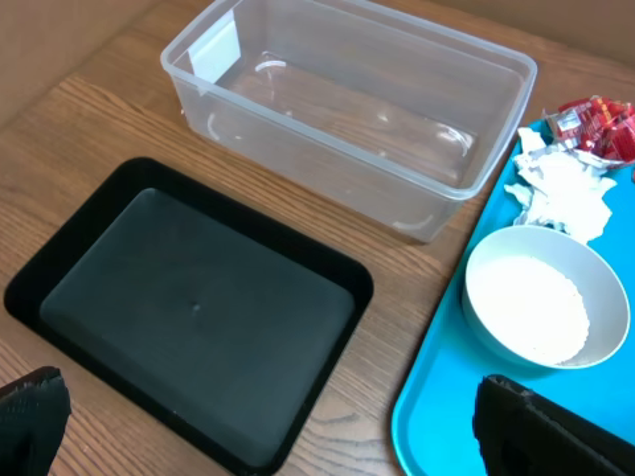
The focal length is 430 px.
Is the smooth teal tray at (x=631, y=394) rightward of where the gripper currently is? yep
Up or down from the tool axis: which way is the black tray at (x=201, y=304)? down
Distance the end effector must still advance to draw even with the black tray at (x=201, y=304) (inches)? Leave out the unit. 10
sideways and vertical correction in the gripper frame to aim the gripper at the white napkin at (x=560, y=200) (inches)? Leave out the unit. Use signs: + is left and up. (-10, -3)
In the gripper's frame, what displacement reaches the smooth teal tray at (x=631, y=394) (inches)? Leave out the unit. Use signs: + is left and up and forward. (-11, -7, 7)
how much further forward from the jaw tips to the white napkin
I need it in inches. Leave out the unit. 12
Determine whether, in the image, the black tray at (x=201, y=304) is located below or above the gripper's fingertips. above
